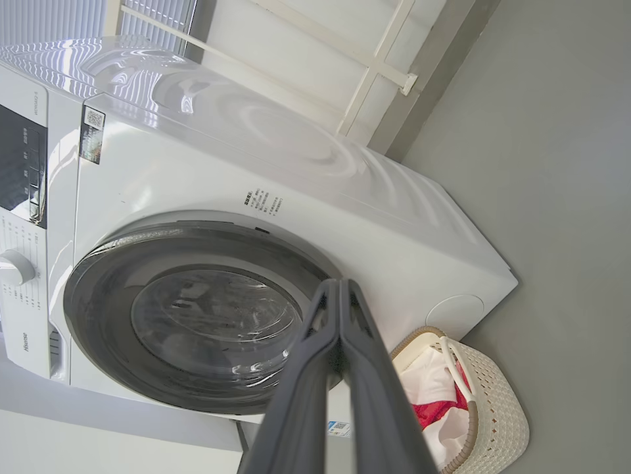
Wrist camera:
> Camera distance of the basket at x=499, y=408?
43 centimetres
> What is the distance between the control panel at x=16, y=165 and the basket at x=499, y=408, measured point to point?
73 centimetres
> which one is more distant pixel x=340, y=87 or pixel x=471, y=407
Pixel x=340, y=87
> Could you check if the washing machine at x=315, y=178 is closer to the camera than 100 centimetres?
Yes
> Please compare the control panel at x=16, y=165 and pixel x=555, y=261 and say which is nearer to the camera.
The control panel at x=16, y=165
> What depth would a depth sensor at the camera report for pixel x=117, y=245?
43 centimetres
